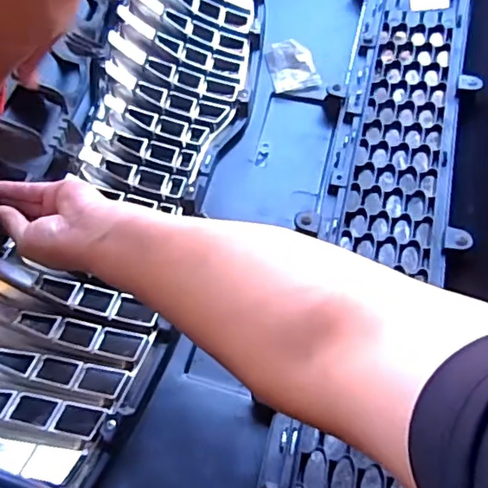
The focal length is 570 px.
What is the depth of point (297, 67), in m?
0.770
